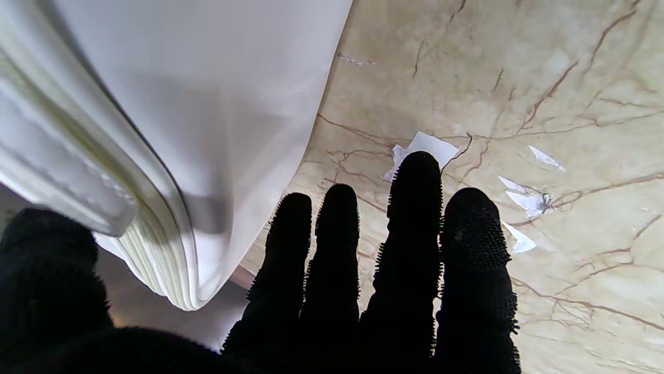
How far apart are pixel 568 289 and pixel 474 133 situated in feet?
0.423

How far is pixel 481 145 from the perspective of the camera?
0.486 feet

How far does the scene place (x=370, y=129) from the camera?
7.00 inches

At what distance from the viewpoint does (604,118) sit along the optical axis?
11.4 cm

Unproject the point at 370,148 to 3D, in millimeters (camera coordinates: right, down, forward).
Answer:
(30, -31, 188)

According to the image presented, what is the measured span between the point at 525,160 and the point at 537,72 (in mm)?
44

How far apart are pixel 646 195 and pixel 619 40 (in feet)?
0.239

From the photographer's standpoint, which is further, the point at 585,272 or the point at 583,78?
the point at 585,272

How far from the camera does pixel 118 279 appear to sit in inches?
18.05

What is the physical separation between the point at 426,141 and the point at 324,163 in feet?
0.271

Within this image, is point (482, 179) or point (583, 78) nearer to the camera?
point (583, 78)

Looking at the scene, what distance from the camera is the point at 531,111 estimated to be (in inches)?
4.98

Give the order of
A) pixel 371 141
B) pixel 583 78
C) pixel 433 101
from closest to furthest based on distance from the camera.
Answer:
pixel 583 78, pixel 433 101, pixel 371 141

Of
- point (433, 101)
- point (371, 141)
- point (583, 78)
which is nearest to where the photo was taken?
point (583, 78)

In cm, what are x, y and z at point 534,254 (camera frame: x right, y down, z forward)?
(13.3, 3.7, 17.8)

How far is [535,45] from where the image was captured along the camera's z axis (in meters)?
0.110

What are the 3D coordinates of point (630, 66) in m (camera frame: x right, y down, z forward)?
(0.111, -0.047, 0.100)

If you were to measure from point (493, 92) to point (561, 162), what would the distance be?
48mm

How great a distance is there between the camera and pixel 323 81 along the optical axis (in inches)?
6.59

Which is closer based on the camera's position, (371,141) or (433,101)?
(433,101)

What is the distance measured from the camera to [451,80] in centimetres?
13.5

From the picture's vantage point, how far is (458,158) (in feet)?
0.526

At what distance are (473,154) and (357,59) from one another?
0.265 feet
